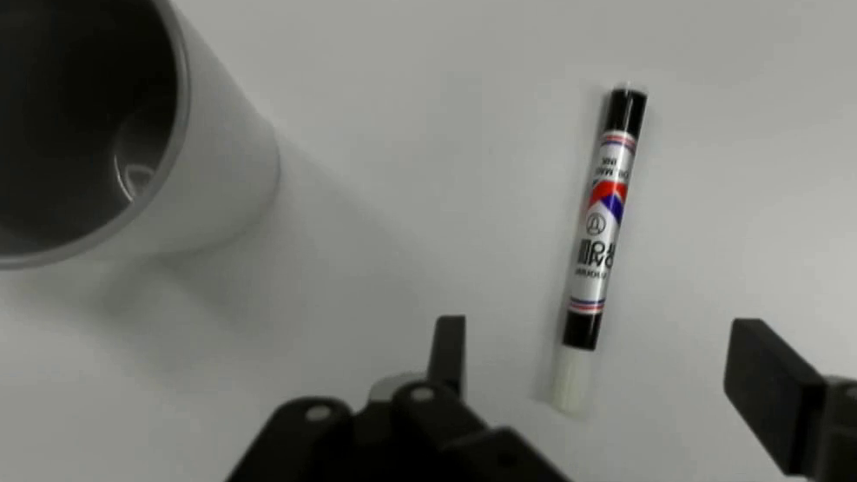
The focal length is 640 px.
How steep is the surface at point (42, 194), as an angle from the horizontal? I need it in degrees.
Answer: 87
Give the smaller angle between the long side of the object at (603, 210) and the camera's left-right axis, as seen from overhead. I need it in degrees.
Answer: 80
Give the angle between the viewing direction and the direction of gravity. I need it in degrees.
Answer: 1
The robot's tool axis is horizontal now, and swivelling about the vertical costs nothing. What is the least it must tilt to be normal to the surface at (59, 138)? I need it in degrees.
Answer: 3
